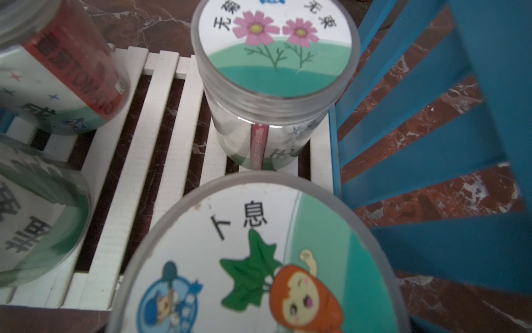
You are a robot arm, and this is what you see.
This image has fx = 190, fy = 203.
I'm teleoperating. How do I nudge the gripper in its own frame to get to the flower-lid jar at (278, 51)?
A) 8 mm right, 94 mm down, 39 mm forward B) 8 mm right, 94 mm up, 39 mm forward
B) 8 mm right, 94 mm up, 39 mm forward

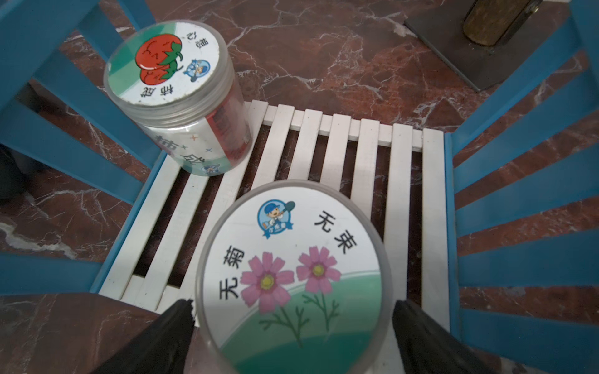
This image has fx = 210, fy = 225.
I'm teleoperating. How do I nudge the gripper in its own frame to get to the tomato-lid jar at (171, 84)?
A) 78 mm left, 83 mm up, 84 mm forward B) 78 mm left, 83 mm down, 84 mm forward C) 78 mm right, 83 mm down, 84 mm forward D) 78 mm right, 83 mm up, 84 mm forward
A) 78 mm left, 83 mm up, 84 mm forward

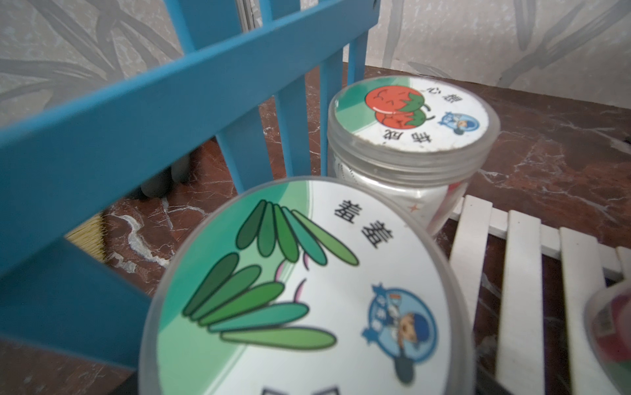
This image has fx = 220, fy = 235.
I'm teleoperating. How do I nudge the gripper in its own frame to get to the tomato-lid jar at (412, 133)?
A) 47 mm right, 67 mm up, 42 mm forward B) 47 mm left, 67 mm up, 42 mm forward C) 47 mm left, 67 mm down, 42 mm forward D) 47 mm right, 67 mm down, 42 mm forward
A) 47 mm right, 67 mm up, 42 mm forward

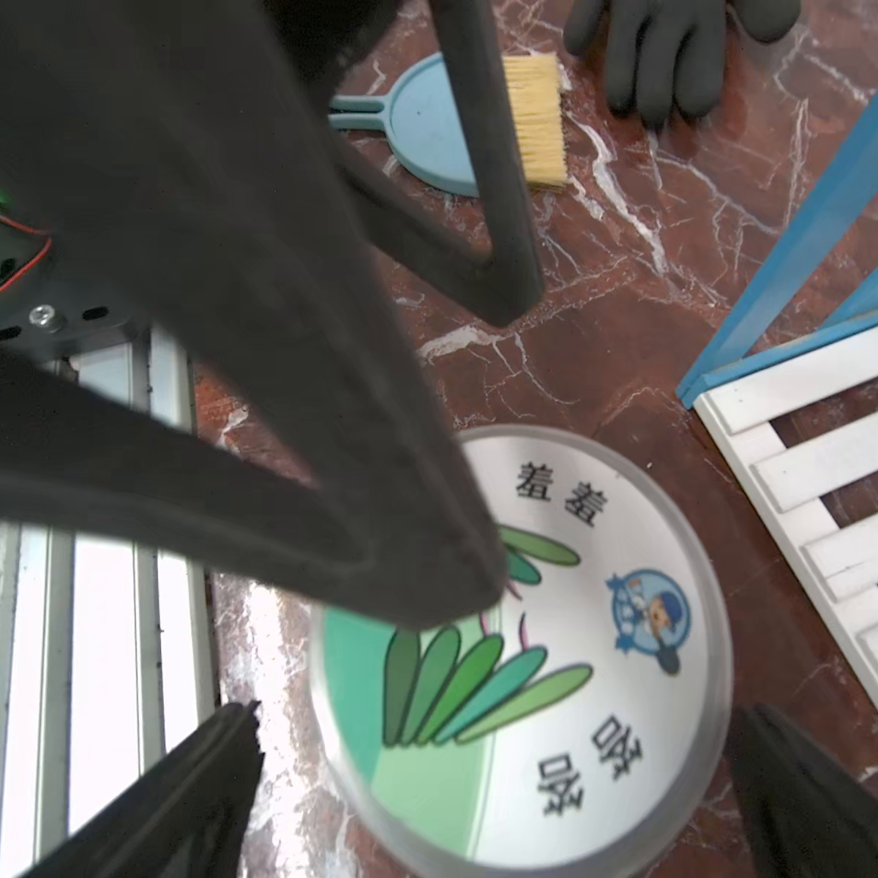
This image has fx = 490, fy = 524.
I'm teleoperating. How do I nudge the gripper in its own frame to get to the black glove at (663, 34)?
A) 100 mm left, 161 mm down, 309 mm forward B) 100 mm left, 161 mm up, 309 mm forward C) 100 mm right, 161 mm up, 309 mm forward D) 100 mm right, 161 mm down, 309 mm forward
C) 100 mm right, 161 mm up, 309 mm forward

